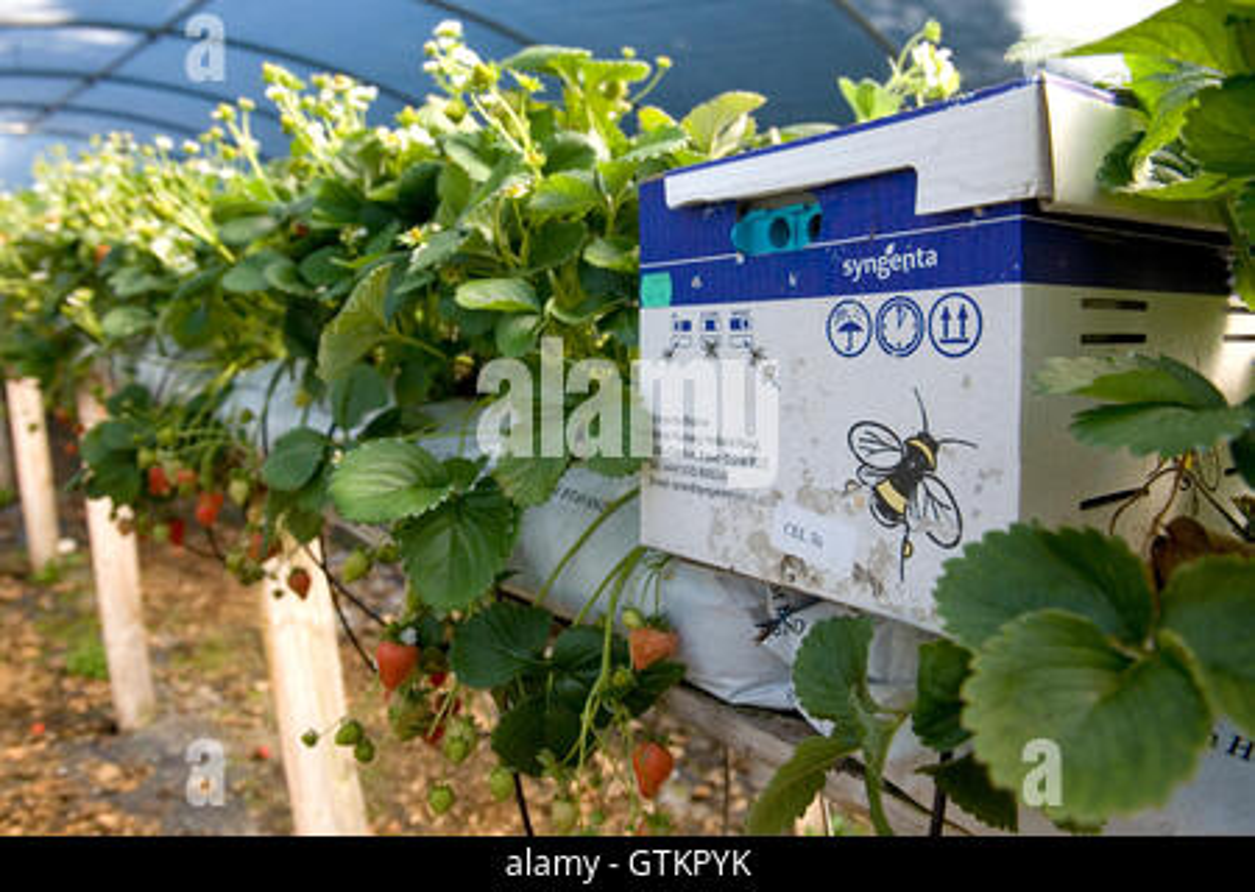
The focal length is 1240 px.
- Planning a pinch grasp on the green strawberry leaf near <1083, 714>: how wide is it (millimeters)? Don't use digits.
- eighty-three millimetres
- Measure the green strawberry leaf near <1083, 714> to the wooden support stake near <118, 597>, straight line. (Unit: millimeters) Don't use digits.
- two thousand eight hundred ninety-two millimetres
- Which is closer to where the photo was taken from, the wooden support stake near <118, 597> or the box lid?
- the box lid
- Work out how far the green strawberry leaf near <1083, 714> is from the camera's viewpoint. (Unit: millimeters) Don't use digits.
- four hundred thirty-one millimetres
